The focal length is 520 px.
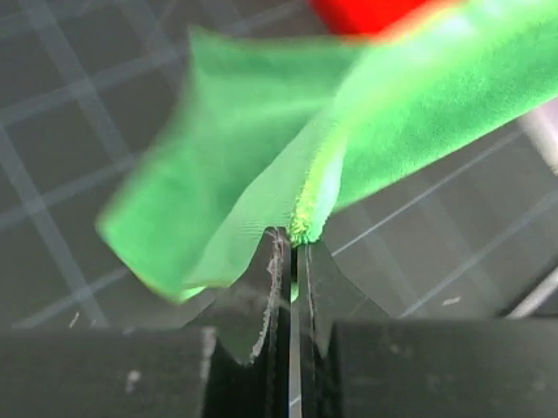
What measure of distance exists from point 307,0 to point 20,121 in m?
0.418

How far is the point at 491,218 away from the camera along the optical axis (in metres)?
0.706

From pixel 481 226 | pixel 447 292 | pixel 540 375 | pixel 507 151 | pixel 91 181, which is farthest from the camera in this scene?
pixel 507 151

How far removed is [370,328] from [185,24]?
2.292ft

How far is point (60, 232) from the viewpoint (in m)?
0.563

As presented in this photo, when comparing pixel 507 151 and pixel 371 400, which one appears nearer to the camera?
pixel 371 400

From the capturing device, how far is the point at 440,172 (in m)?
0.706

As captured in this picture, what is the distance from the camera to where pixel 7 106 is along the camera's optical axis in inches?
23.06

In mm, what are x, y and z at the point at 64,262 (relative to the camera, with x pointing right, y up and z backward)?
(-224, -56, -555)

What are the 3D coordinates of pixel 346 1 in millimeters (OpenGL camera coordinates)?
(92, 283, -681)

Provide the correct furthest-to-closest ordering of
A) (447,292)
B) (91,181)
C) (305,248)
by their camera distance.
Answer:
(447,292) → (91,181) → (305,248)

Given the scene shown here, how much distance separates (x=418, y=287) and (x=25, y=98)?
0.520m

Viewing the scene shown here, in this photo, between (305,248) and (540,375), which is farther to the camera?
(305,248)

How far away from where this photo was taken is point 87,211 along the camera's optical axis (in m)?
0.575

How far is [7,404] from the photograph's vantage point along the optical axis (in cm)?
3.2

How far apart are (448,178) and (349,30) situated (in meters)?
0.250

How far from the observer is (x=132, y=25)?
65.3 centimetres

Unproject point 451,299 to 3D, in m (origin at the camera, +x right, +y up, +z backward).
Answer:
(0.221, -0.115, -0.655)

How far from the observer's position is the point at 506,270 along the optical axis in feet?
2.257

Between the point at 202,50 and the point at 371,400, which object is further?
the point at 202,50

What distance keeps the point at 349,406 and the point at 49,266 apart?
571mm

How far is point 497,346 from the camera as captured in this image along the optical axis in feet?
0.108

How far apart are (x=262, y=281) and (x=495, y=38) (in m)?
0.126
